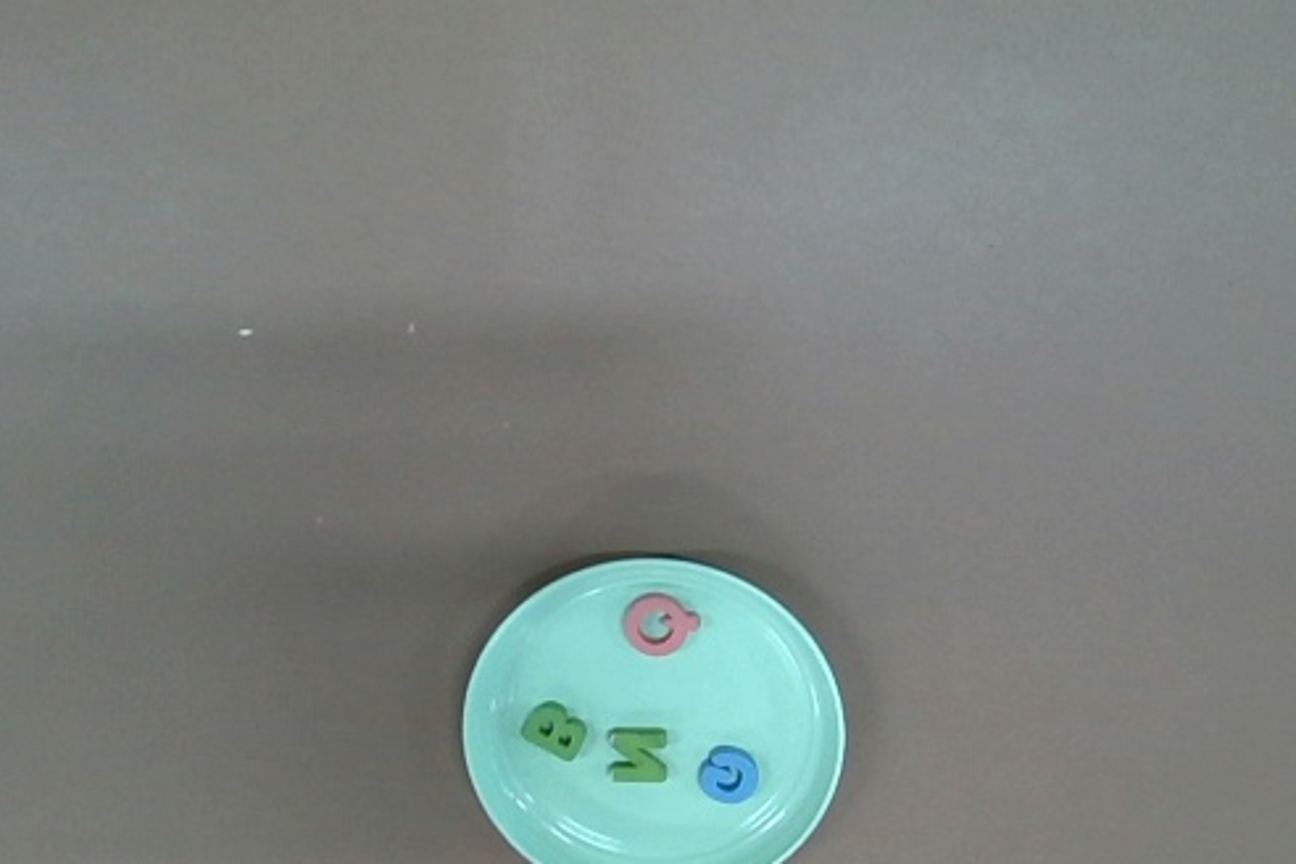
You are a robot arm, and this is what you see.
Q1. check: width of the pink letter at pixel 665,625 < 2 centimeters? Yes or no?
A1. No

Q2. What is the distance between the pink letter at pixel 665,625 and the mint green plate at pixel 528,670, measured point to point?
A2. 7.7 centimeters

